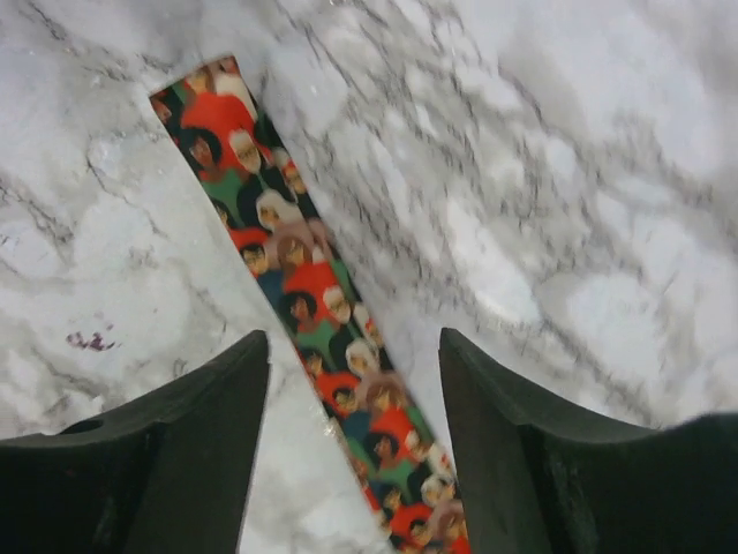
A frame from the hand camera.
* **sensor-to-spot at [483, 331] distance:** 23 cm.
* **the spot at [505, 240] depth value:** 22 cm.
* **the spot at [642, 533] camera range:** 4 cm.
